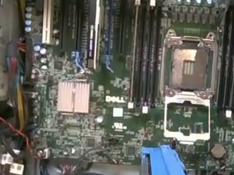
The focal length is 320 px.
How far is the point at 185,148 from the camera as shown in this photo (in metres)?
0.445

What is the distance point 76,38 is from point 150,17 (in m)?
0.105

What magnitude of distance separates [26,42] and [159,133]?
0.720ft

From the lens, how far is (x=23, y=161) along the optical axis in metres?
0.453

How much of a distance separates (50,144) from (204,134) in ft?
0.713

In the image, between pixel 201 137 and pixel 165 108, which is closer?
pixel 201 137

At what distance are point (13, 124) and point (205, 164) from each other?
26.9 centimetres

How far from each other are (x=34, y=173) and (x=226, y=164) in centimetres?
28.3

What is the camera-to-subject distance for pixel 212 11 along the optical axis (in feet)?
1.459

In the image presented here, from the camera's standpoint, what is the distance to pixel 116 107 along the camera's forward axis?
1.479 ft

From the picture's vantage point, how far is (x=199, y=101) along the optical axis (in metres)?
0.436

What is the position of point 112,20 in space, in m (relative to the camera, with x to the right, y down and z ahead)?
(-0.005, -0.092, 0.452)

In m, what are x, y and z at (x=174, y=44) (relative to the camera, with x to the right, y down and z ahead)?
(0.079, -0.058, 0.444)

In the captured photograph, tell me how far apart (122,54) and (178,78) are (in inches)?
3.33

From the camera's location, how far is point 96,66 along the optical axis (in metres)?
0.390

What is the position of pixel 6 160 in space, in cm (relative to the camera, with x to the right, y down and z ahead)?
(-14.1, 9.5, 40.8)

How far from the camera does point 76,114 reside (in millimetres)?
454

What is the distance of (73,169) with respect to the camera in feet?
1.502

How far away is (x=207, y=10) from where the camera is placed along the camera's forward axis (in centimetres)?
44.5

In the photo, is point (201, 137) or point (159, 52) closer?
point (201, 137)
